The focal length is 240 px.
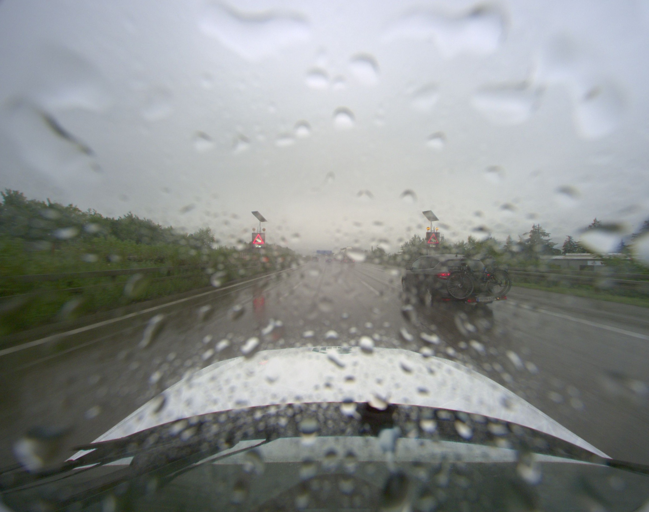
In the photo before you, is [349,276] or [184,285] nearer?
[184,285]

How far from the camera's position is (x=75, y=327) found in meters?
6.01

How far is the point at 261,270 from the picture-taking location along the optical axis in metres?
22.9

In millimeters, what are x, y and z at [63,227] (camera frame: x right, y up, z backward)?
(-28800, 2902, -26310)

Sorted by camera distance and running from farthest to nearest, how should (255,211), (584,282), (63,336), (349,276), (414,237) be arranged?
1. (349,276)
2. (414,237)
3. (255,211)
4. (584,282)
5. (63,336)

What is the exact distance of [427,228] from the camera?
26141 mm

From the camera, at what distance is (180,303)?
10350 millimetres

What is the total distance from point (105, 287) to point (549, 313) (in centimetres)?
1210

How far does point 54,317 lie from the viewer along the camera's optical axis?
225 inches

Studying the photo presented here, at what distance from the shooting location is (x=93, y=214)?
3317cm

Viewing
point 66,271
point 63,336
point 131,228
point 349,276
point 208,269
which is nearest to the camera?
point 63,336

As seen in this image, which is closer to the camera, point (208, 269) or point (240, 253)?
point (208, 269)

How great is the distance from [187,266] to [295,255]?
38101 millimetres

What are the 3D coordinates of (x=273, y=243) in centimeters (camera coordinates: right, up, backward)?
(-632, 120, -2735)

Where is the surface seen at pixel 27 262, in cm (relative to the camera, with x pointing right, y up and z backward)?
(-691, -17, -557)

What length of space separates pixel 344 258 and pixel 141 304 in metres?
46.0

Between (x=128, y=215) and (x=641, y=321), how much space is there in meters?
51.8

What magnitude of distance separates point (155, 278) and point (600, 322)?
13749mm

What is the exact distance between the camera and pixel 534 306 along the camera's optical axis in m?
5.54

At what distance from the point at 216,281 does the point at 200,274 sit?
1.78 metres

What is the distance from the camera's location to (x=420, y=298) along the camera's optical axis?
816 centimetres

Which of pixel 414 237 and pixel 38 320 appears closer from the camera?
pixel 38 320

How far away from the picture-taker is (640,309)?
6.80 metres
